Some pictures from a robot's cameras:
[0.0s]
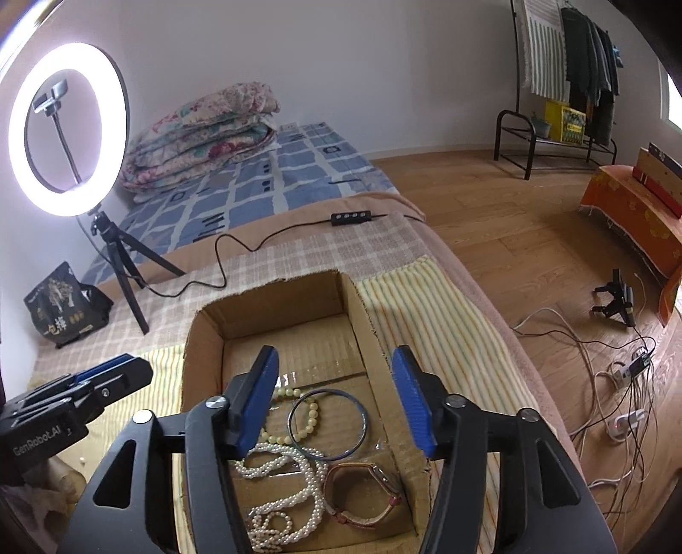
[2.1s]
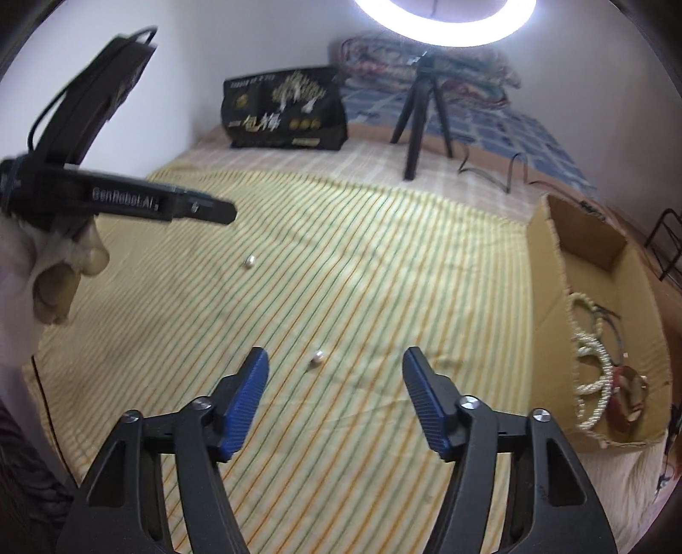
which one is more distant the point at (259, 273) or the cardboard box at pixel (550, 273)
The point at (259, 273)
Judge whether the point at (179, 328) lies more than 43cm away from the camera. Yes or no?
No
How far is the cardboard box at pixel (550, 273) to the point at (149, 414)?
About 34.8cm
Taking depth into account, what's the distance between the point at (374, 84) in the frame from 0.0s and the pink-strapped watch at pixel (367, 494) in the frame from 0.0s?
About 165.4cm
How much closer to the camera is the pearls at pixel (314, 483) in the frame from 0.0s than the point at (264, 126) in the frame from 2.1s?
23.5cm
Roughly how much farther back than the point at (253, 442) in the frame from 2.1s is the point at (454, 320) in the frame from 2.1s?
About 4.9cm
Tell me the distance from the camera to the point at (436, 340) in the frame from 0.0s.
About 25.2cm
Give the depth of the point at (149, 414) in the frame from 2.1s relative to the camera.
About 15.1cm
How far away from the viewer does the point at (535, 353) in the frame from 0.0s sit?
About 51.9cm
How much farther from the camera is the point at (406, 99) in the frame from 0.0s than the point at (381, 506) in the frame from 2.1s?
113.1cm
